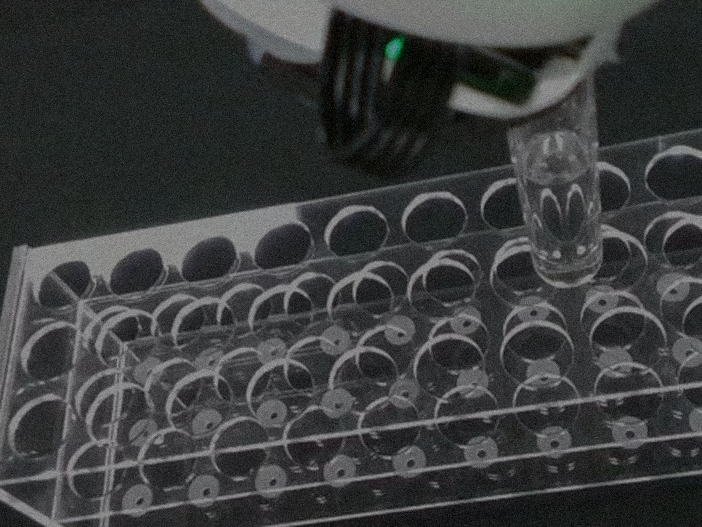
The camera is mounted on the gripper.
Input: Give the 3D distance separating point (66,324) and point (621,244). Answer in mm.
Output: 183
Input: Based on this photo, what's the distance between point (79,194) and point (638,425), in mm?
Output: 253
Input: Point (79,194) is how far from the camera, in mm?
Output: 428
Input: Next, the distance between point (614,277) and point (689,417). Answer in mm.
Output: 50
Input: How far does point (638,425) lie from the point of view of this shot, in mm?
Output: 308
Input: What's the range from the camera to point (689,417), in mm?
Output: 306
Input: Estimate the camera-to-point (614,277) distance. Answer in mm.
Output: 321
